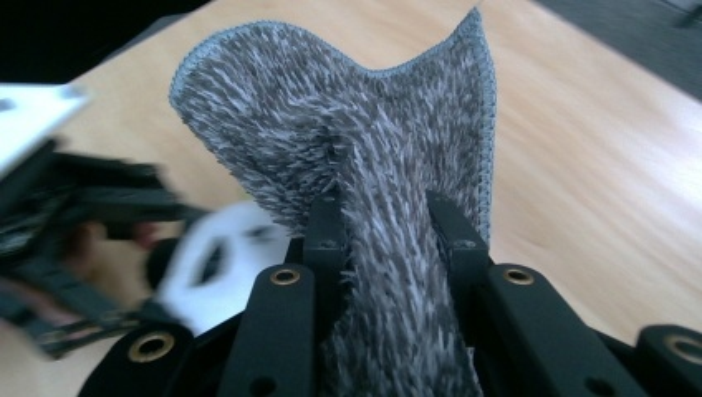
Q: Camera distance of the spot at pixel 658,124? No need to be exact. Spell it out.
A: twenty-eight centimetres
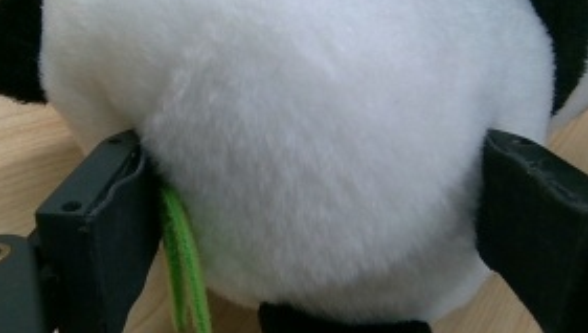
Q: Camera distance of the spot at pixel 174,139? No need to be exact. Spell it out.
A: eight centimetres
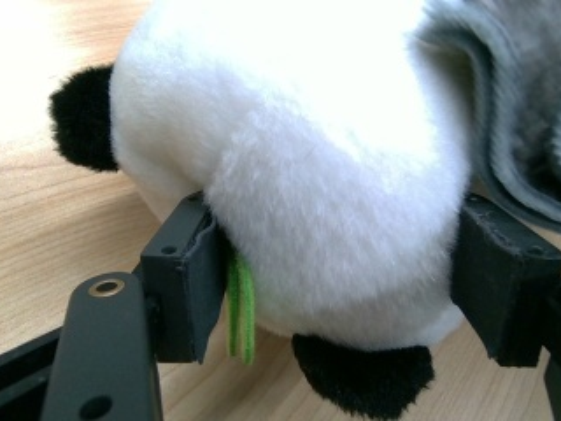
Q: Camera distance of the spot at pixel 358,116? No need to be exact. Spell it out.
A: nine centimetres
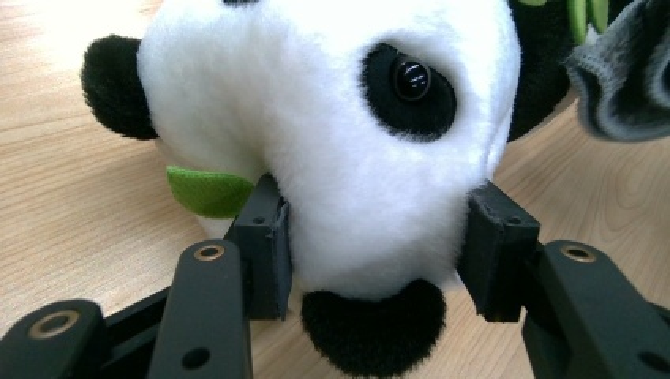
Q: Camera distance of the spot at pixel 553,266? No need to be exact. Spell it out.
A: six centimetres
